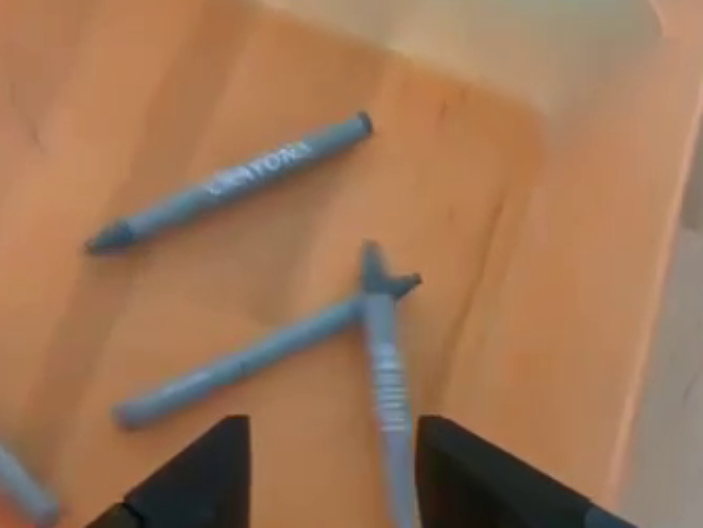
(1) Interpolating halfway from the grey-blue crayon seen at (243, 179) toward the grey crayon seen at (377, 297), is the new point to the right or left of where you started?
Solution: right
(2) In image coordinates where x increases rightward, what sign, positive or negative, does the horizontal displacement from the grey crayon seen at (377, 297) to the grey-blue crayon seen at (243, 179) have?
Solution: negative
